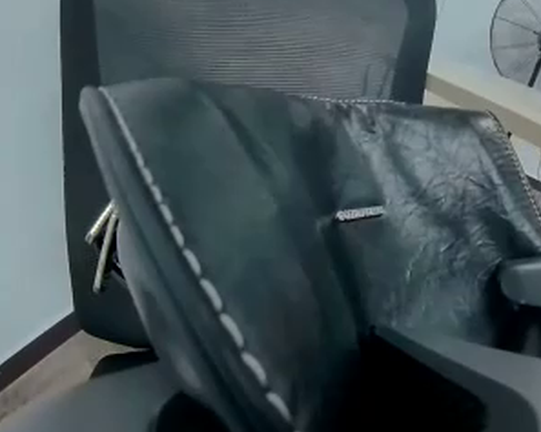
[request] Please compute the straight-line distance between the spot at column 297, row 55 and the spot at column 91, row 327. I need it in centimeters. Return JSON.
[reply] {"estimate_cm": 42.4}
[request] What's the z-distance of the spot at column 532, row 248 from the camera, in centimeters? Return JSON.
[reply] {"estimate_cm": 12.2}
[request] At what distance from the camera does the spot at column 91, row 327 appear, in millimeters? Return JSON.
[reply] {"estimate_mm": 326}
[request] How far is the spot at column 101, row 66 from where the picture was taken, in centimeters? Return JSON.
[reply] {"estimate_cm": 28.1}
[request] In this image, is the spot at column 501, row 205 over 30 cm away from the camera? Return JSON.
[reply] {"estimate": false}
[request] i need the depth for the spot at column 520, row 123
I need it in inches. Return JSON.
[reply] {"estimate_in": 8.2}
